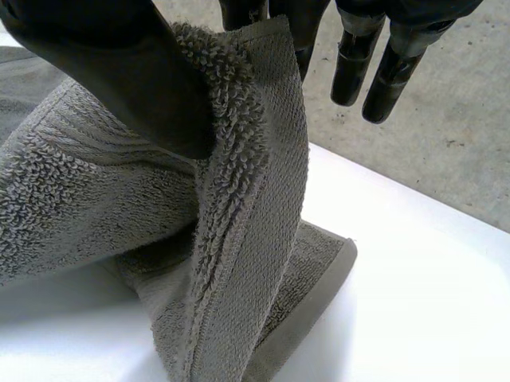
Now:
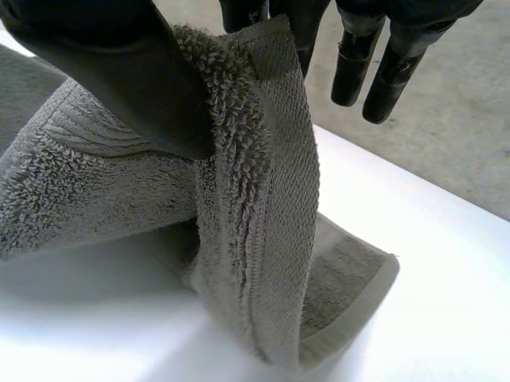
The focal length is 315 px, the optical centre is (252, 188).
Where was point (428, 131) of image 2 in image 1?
[377, 125]
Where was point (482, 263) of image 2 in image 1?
[435, 247]
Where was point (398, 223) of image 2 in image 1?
[354, 213]
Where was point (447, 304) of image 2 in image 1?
[406, 288]
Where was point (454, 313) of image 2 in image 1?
[413, 297]
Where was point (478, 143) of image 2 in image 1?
[423, 135]
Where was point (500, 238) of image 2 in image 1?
[448, 223]
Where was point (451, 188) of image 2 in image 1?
[402, 179]
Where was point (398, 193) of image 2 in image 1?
[352, 186]
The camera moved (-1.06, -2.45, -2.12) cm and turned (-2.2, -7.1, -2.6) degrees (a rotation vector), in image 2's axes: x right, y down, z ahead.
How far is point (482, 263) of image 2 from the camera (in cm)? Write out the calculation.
Same point in image 1: (435, 247)
Lens distortion: small
With the camera's turn undone = (435, 247) rotated by (2.2, 7.1, 2.6) degrees = (487, 249)
Disparity in y = 249 - 263 = -14 px
Pixels from centre = 249 - 188 = 61 px
Depth = (focal length * move down - pixels from centre * move ahead) / disparity = (315 * (-2.45) - 61 * (-2.12)) / (-14) = (-771.75 - (-129.32)) / (-14) = -642.43 / (-14) = 45.9 cm
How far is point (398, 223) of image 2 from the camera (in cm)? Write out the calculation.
Same point in image 1: (354, 213)
Lens distortion: small
With the camera's turn undone = (354, 213) rotated by (2.2, 7.1, 2.6) degrees = (398, 208)
Disparity in y = 208 - 223 = -15 px
Pixels from centre = 208 - 188 = 20 px
Depth = (focal length * move down - pixels from centre * move ahead) / disparity = (315 * (-2.45) - 20 * (-2.12)) / (-15) = (-771.75 - (-42.4)) / (-15) = -729.35 / (-15) = 48.6 cm
